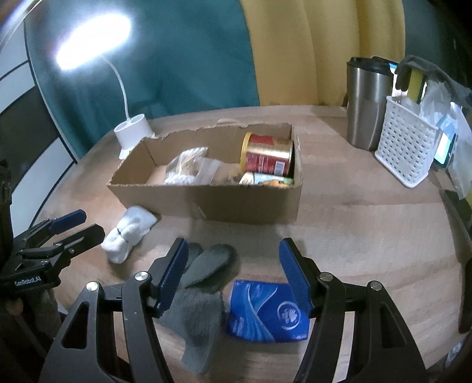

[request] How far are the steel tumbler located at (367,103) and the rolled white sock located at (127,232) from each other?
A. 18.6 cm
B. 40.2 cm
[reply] B.
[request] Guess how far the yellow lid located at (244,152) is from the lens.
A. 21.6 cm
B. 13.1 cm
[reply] A.
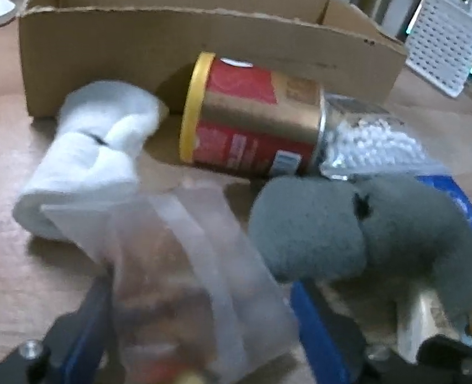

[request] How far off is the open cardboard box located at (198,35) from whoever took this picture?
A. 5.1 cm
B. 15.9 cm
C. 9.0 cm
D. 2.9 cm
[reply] B.
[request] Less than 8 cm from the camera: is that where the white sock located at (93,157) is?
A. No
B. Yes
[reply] A.
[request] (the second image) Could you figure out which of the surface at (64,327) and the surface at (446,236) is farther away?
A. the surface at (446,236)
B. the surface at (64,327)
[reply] A.
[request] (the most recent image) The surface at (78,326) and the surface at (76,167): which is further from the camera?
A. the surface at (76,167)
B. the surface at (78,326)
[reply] A.
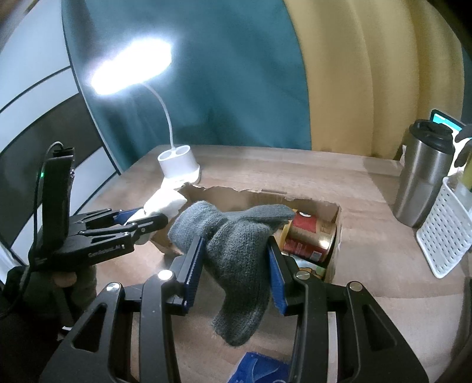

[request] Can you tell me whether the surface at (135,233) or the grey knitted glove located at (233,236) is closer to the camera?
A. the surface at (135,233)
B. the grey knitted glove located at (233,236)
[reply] B.
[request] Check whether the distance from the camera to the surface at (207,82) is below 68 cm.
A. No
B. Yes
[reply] B.
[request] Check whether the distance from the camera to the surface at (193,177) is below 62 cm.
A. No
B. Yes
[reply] B.
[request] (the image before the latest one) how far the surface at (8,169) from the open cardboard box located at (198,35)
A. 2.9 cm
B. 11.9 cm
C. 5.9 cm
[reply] B.
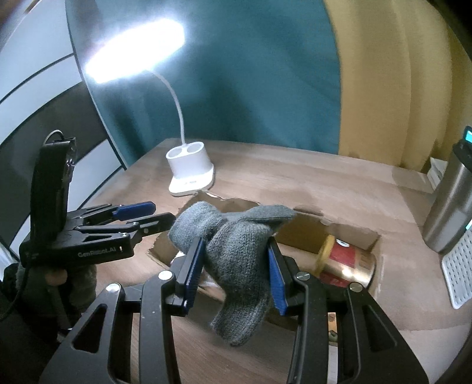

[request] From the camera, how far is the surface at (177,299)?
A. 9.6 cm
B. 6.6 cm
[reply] B.
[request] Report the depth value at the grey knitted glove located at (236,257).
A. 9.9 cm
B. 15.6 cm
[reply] A.
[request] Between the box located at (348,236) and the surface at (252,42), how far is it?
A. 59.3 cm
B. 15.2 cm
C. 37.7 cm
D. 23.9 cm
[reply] C.
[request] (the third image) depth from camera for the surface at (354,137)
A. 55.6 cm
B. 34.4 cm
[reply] B.
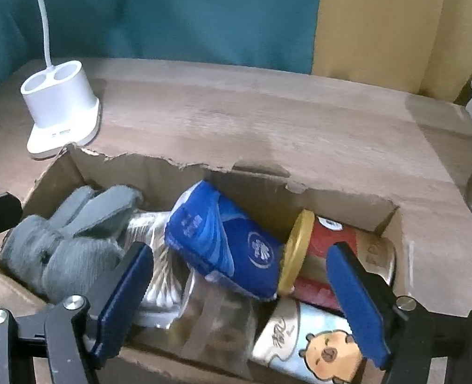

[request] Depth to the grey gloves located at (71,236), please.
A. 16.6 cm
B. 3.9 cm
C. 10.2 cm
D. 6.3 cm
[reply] A.
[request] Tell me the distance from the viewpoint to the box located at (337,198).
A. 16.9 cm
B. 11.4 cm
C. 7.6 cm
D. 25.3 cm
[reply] A.
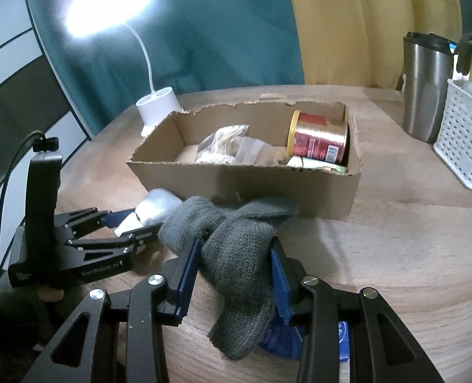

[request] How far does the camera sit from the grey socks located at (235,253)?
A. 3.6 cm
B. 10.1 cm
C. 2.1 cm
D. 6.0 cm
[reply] B.
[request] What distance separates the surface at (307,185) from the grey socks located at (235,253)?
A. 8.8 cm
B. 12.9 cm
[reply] A.
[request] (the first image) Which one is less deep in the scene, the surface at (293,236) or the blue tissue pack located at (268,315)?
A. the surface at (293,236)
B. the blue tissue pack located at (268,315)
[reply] B.
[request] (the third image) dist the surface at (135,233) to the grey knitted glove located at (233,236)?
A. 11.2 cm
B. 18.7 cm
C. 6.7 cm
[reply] A.
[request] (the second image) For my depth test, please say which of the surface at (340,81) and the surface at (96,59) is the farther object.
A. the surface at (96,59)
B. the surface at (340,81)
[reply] B.
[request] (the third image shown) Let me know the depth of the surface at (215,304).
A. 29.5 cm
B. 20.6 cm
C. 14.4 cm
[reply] B.
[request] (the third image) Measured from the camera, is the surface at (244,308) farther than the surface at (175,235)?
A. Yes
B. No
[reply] B.
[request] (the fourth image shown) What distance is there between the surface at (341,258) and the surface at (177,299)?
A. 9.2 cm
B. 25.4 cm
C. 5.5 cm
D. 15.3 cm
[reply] D.
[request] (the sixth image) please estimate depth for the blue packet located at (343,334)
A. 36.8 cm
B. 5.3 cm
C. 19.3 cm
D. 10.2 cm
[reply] D.
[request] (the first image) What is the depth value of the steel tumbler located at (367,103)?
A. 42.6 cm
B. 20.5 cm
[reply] B.
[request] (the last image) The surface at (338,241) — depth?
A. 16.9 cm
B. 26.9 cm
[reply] A.
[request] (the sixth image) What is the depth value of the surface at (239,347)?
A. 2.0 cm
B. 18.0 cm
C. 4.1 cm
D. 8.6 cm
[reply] D.
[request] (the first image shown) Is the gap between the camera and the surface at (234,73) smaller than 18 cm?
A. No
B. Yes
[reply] A.
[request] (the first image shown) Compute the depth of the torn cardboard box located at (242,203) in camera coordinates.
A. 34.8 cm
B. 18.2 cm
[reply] B.
